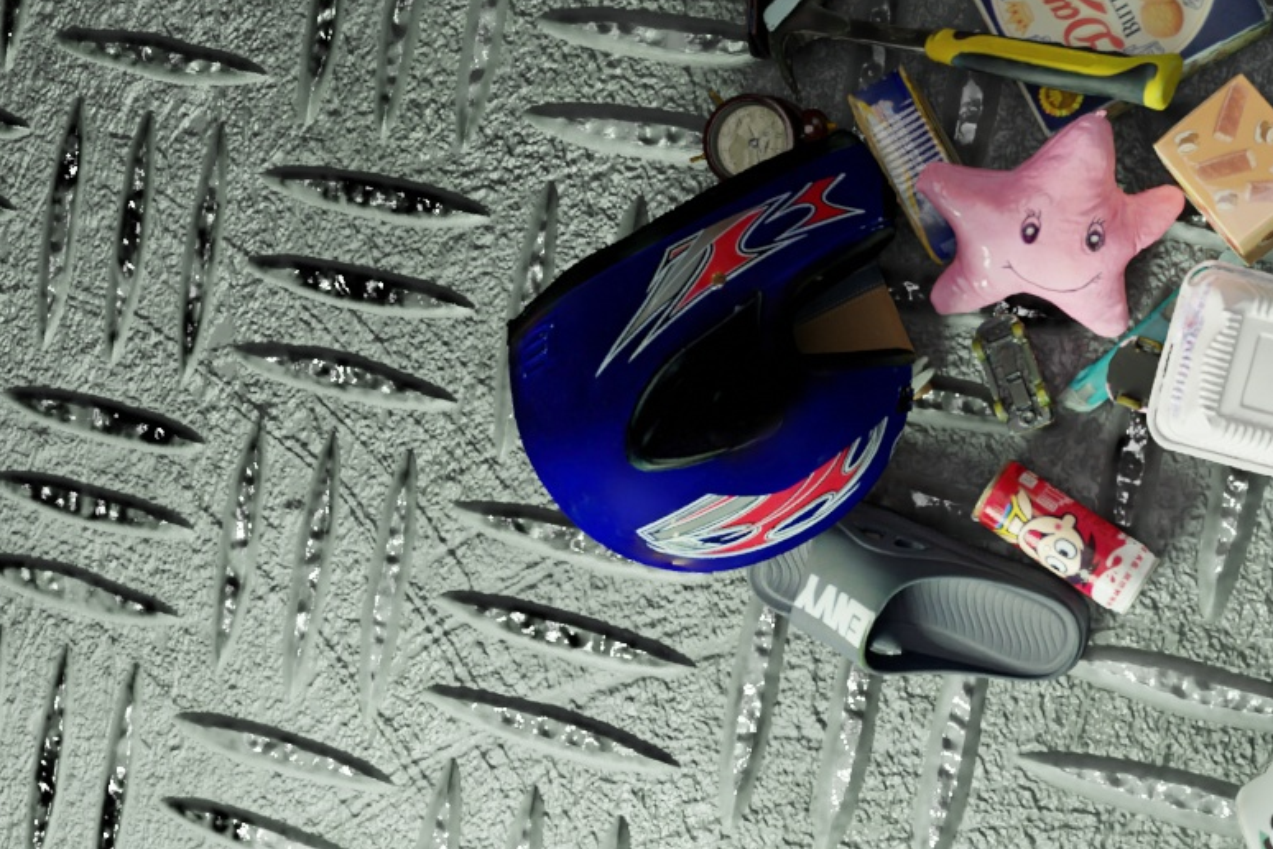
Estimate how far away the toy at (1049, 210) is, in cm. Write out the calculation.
Edges: (919, 193), (1183, 193)
Real span ≈ 18.7 cm
Apparent span = 1183 - 919 = 264 px
Focal length ≈ 1510 px
Depth = focal length × real span / apparent span = 1510 × 18.7 / 264 = 107.0 cm
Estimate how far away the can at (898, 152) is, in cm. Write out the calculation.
Edges: (859, 89), (953, 257)
Real span ≈ 14.6 cm
Apparent span = √((953 - 859)² + (257 - 89)²) = 193 px
Depth = focal length × real span / apparent span = 1510 × 14.6 / 193 = 114.2 cm
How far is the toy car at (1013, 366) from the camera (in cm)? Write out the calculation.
Edges: (990, 317), (1033, 431)
Real span ≈ 9.2 cm
Apparent span = √((1033 - 990)² + (431 - 317)²) = 122 px
Depth = focal length × real span / apparent span = 1510 × 9.2 / 122 = 113.9 cm
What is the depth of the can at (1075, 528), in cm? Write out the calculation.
Edges: (987, 486), (1141, 589)
Real span ≈ 13.7 cm
Apparent span = √((1141 - 987)² + (589 - 486)²) = 185 px
Depth = focal length × real span / apparent span = 1510 × 13.7 / 185 = 111.8 cm
